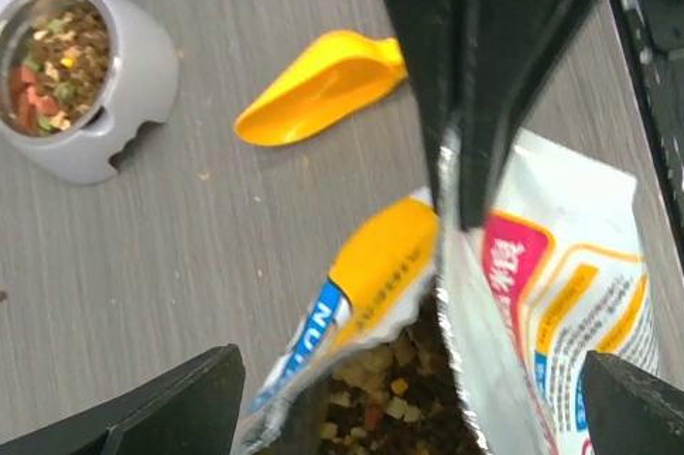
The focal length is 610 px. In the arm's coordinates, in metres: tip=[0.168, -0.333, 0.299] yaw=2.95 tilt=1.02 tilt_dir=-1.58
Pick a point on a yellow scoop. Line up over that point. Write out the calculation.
Yellow scoop: at (348, 71)
Spot straight below the gripper: (527, 359)
Error right in the image ≈ -0.114 m
Error up in the image ≈ 0.199 m
Image right, in the arm's axes = (cos(yaw), sin(yaw)) = (cos(2.95), sin(2.95)) = (-0.982, 0.190)
Image up, in the arm's axes = (-sin(yaw), cos(yaw)) = (-0.190, -0.982)
Move = error right * image right + error up * image up = -0.114 * (-0.982, 0.190) + 0.199 * (-0.190, -0.982) = (0.074, -0.217) m
New position = tip + move = (0.168, -0.333) + (0.074, -0.217) = (0.242, -0.550) m
Length of the move = sqrt(0.074^2 + (-0.217)^2) = 0.229 m
Lined up already (within 0.02 m)? 0.229 >= 0.02, so no
